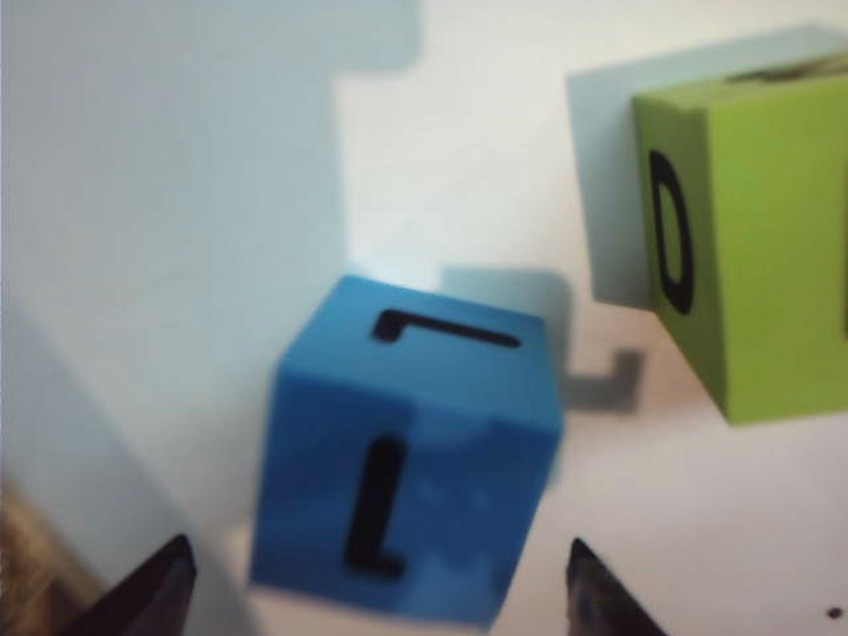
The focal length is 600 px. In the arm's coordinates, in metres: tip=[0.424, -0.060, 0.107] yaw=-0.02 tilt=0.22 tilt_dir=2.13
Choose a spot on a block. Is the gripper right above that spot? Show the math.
Block: pixel (416, 423)
Where the gripper would land: (397, 493)
Gap right in the image ~ 0.003 m
Gap up in the image ~ 0.014 m
Image right, in the arm's axes = (cos(yaw), sin(yaw)) = (cos(-0.02), sin(-0.02)) = (1.000, -0.020)
Image up, in the arm's axes = (-sin(yaw), cos(yaw)) = (0.020, 1.000)
Move = gap right * image right + gap up * image up = 0.003 * (1.000, -0.020) + 0.014 * (0.020, 1.000) = (0.003, 0.014) m
Target = tip + move = (0.424, -0.060) + (0.003, 0.014) = (0.427, -0.046) m
Length of the move = sqrt(0.003**2 + 0.014**2) = 0.014 m
Lined up (within 0.02 m)? 0.014 < 0.02, so yes
